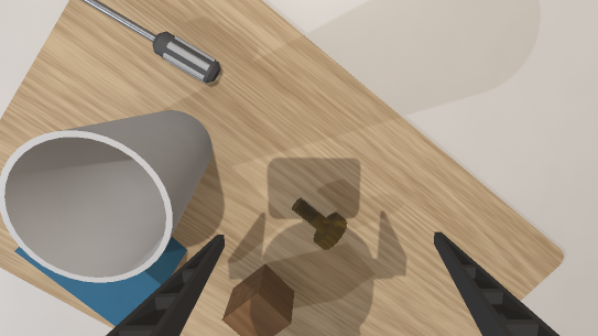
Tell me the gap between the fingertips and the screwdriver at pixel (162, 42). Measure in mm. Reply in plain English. Measured from the fingertips, the screwdriver at pixel (162, 42) is 175 millimetres away.
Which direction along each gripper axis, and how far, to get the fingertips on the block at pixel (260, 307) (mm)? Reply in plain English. The hand-frame displacement from the fingertips to the block at pixel (260, 307) is 52 millimetres to the left, 110 millimetres down and 101 millimetres forward.
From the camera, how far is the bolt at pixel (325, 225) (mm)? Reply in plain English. The camera is separated from the bolt at pixel (325, 225) by 273 millimetres.
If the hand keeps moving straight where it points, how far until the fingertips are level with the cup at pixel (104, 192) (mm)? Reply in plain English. Only counting the approach direction, the cup at pixel (104, 192) is forward of the fingertip plane by 79 millimetres.
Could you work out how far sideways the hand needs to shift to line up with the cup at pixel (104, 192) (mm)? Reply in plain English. The side offset from the fingertips to the cup at pixel (104, 192) works out to 141 millimetres to the left.
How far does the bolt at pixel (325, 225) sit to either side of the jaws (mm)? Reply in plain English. The horizontal offset in the image from the tool tip to the bolt at pixel (325, 225) is 3 millimetres to the left.
